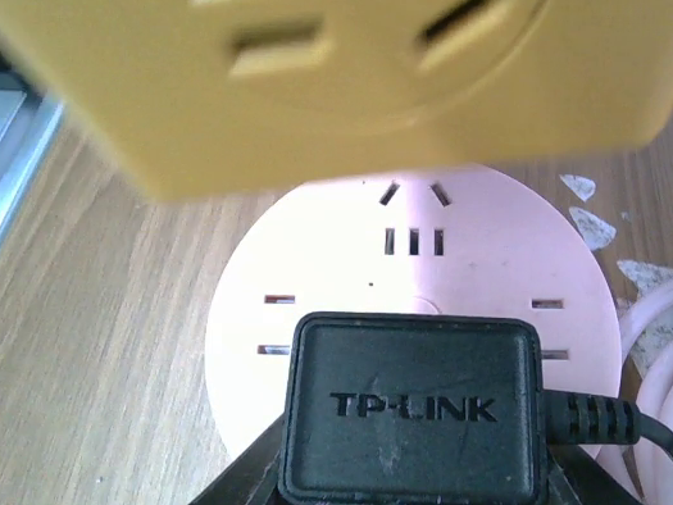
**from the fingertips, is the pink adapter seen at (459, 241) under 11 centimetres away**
Yes

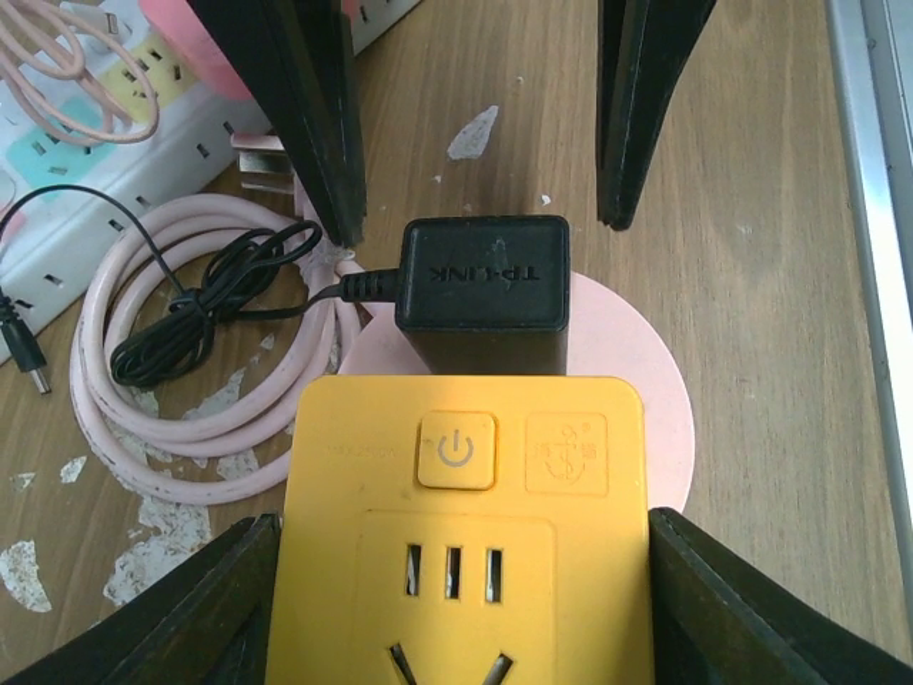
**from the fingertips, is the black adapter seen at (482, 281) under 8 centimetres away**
Yes

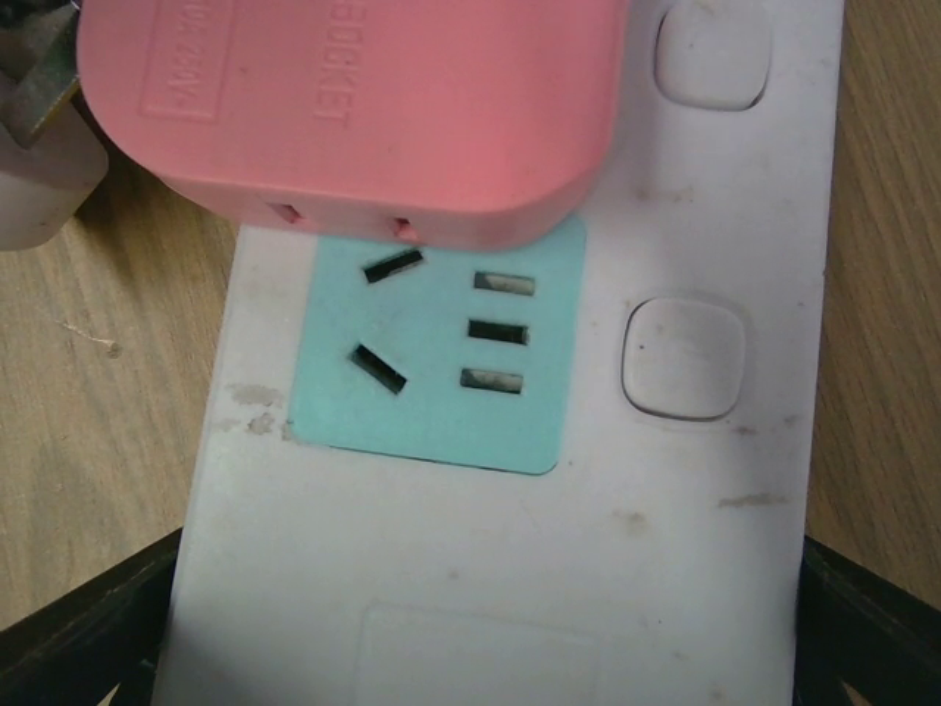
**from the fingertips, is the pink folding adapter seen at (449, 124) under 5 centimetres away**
No

